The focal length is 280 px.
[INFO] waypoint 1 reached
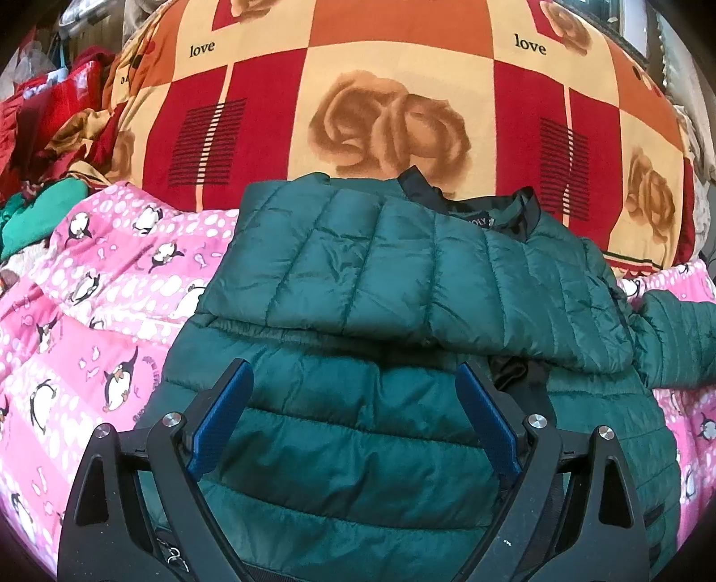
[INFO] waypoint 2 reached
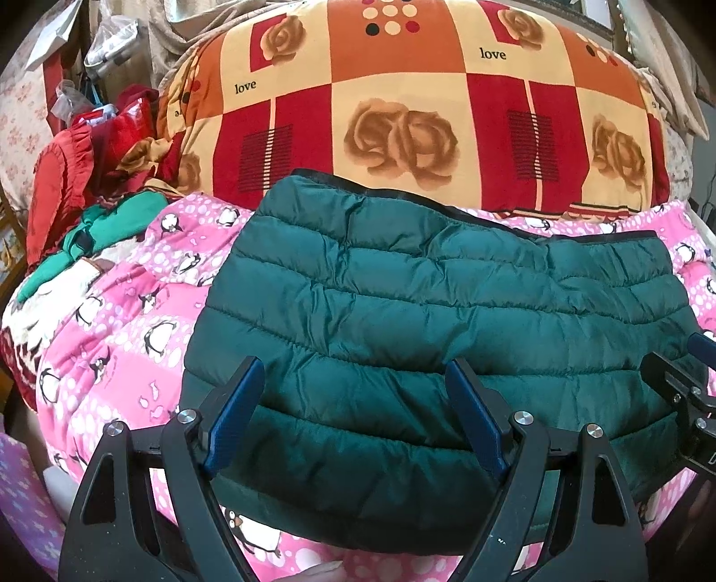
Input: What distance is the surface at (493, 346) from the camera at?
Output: approximately 127 mm
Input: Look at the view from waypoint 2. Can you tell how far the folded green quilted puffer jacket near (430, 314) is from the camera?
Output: approximately 146 mm
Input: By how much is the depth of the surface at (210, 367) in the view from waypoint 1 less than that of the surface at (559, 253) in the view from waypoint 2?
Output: 39 mm
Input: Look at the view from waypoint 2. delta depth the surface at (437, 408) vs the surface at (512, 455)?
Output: approximately 54 mm
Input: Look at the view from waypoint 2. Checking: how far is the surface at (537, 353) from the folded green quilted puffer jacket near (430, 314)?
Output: approximately 63 mm
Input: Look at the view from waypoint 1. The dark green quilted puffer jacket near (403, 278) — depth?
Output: approximately 177 mm
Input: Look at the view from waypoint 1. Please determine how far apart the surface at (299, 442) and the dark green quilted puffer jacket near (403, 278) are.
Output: approximately 116 mm
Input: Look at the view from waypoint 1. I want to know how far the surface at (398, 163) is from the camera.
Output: approximately 299 mm
